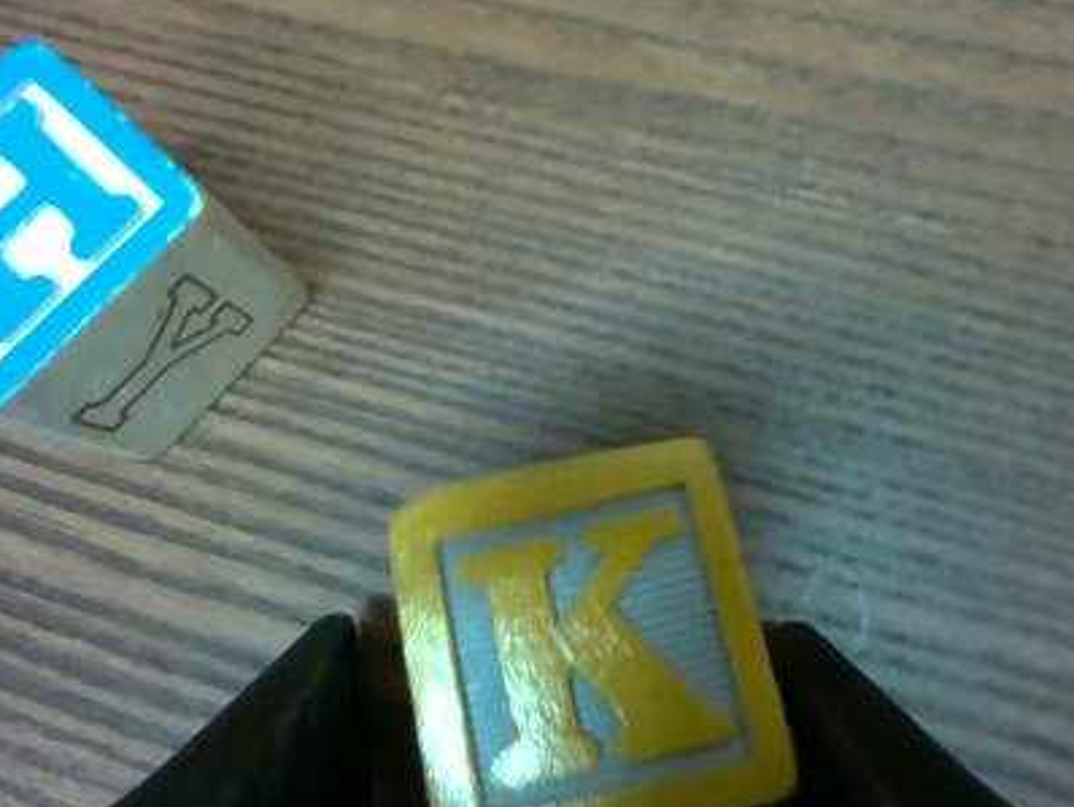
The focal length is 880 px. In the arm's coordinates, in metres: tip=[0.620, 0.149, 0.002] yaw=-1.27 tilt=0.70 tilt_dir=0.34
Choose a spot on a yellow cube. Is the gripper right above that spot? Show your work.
Yellow cube: at (595, 694)
Spot straight below the gripper: (589, 665)
Error right in the picture ≈ 0.001 m
Error up in the picture ≈ 0.000 m
Picture right, in the arm's axes = (cos(yaw), sin(yaw)) = (cos(-1.27), sin(-1.27)) = (0.296, -0.955)
Picture up, in the arm's axes = (-sin(yaw), cos(yaw)) = (0.955, 0.296)
Move = error right × picture right + error up × picture up = 0.001 × (0.296, -0.955) + 0.000 × (0.955, 0.296) = (0.000, -0.001) m
Goal = tip + move = (0.620, 0.149) + (0.000, -0.001) = (0.620, 0.148) m
Distance to move = √(0.000² + (-0.001)²) = 0.001 m
Lined up (within 0.02 m)? 0.001 < 0.02, so yes
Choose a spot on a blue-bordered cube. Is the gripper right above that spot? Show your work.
Blue-bordered cube: at (63, 279)
Spot straight below the gripper: (589, 665)
Error right in the picture ≈ -0.050 m
Error up in the picture ≈ 0.037 m
Picture right, in the arm's axes = (cos(yaw), sin(yaw)) = (cos(-1.27), sin(-1.27)) = (0.296, -0.955)
Picture up, in the arm's axes = (-sin(yaw), cos(yaw)) = (0.955, 0.296)
Move = error right × picture right + error up × picture up = -0.050 × (0.296, -0.955) + 0.037 × (0.955, 0.296) = (0.021, 0.059) m
Goal = tip + move = (0.620, 0.149) + (0.021, 0.059) = (0.641, 0.208) m
Distance to move = √(0.021² + 0.059²) = 0.063 m
Lined up (within 0.02 m)? 0.063 ≥ 0.02, so no
